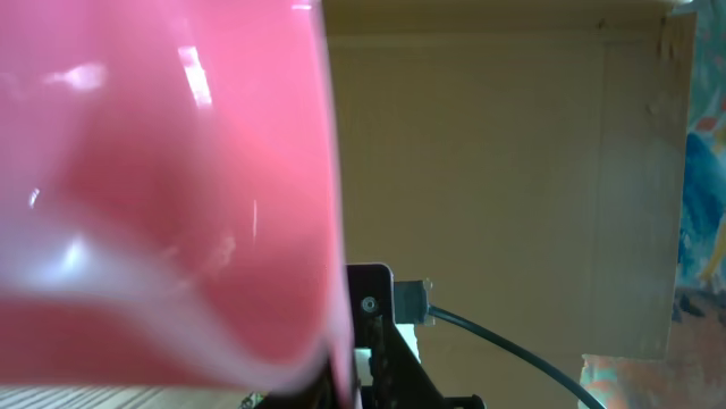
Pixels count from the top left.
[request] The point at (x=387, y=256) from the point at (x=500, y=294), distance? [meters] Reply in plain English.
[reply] From the point at (x=387, y=256) to the point at (x=500, y=294) it is 0.243 meters.
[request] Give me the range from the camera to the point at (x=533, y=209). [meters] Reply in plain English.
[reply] Seen from the camera, the point at (x=533, y=209) lies at a depth of 0.720 meters.
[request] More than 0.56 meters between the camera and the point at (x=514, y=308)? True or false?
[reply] true
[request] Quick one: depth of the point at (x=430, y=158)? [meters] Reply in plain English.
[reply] Relative to the camera, the point at (x=430, y=158) sits at a depth of 0.760 meters.
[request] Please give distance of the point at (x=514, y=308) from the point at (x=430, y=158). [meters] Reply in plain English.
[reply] The point at (x=514, y=308) and the point at (x=430, y=158) are 0.347 meters apart.
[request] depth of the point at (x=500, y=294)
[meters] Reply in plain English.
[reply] The distance from the camera to the point at (x=500, y=294) is 0.742 meters.
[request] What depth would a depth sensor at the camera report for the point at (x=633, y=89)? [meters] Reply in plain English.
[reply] The distance between the lens and the point at (x=633, y=89) is 0.667 meters.
